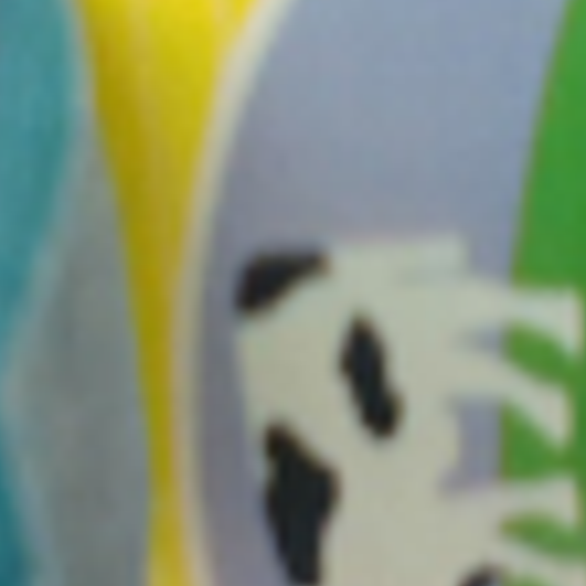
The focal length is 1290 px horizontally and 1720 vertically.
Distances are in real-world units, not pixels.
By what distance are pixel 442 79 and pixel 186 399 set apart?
23 mm

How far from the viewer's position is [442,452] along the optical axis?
8.5 cm

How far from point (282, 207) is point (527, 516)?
0.024 m

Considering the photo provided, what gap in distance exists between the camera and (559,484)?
0.280 ft

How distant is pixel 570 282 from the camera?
0.262ft

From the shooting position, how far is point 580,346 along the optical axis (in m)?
0.081

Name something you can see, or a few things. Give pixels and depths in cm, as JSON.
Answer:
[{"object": "butter", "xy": [431, 101], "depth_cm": 7.6}]

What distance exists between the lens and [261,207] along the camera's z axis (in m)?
0.079

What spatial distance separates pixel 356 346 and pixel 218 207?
1.1 cm

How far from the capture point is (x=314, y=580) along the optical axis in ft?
0.294

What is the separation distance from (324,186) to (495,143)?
1.0cm

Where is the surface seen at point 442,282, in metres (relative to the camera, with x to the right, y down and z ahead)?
(0.009, 0.000, 0.080)

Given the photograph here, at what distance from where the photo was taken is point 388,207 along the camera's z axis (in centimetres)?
7.9

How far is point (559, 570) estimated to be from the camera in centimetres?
8.8

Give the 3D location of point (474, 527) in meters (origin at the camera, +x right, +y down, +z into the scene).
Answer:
(0.012, 0.012, 0.087)
